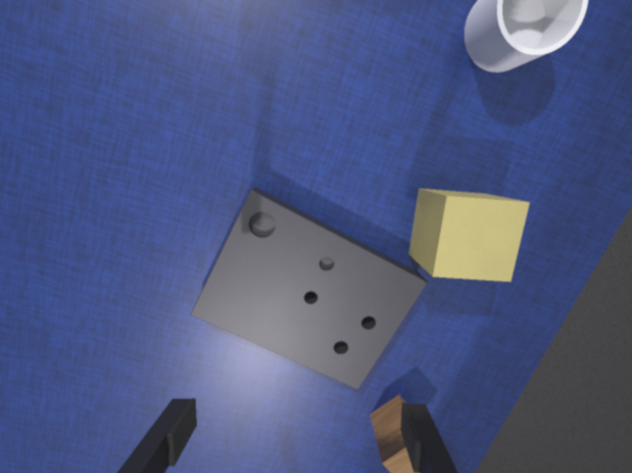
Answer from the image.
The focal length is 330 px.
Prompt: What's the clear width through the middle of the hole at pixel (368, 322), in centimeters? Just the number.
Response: 1

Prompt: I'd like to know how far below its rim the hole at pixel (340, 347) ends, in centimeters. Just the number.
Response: 1

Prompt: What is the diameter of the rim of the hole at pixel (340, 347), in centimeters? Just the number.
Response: 1

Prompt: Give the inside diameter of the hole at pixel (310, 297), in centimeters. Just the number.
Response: 1

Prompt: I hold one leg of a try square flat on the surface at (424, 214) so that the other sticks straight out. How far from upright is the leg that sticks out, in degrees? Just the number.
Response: 90

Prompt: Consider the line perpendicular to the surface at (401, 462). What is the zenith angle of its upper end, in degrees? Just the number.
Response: 0

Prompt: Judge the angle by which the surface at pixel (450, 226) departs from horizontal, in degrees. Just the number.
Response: 0

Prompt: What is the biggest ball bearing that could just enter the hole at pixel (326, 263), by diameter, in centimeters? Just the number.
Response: 1

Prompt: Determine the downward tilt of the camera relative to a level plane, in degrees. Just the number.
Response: 77

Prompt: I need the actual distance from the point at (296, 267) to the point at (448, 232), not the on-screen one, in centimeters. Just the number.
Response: 9

